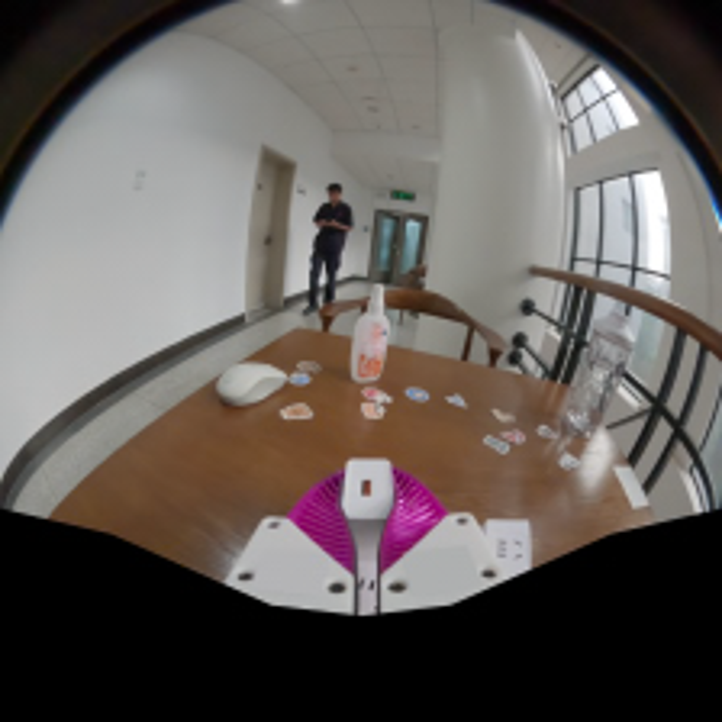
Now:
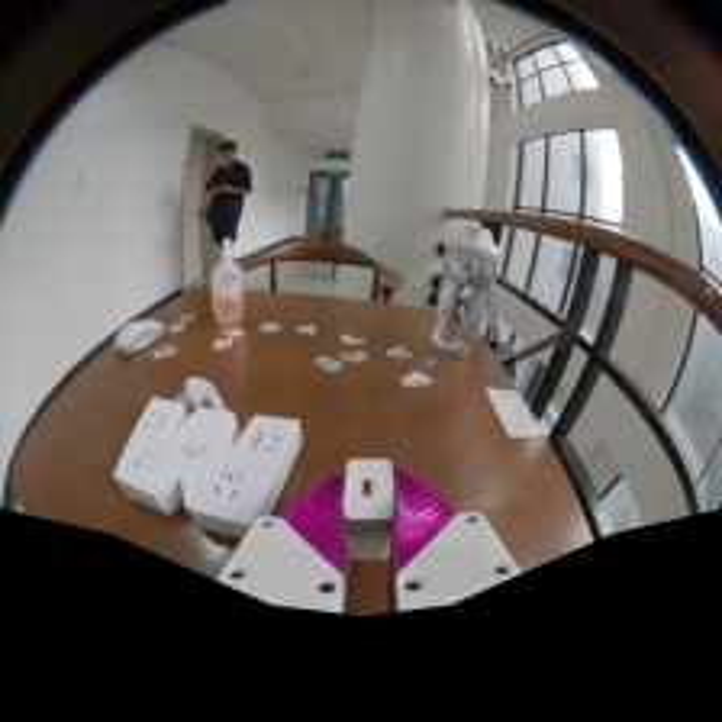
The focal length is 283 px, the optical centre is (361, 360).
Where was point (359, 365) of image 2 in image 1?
[522, 447]
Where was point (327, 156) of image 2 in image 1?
[392, 195]
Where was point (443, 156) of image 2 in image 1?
[529, 210]
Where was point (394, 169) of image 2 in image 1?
[483, 220]
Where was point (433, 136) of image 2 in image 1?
[519, 189]
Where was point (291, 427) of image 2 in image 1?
[524, 528]
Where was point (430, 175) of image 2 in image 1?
[517, 230]
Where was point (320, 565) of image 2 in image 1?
on the gripper
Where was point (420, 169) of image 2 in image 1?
[508, 222]
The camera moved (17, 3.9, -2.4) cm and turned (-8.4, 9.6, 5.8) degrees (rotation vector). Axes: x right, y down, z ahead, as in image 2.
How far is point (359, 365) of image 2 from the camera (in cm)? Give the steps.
Match in image 1: (522, 447)
Lens distortion: too large to triangulate
Depth by eye: about 39.0 cm
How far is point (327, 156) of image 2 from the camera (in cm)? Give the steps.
Match in image 1: (392, 195)
Lens distortion: too large to triangulate
Depth by eye: about 590.1 cm
